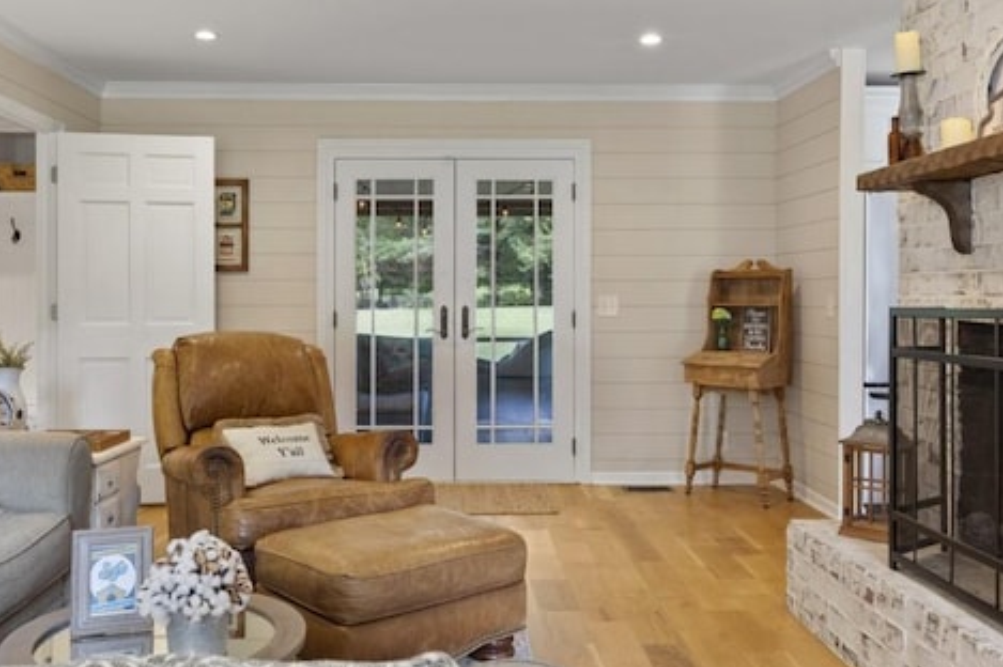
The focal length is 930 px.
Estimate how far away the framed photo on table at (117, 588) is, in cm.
195.4
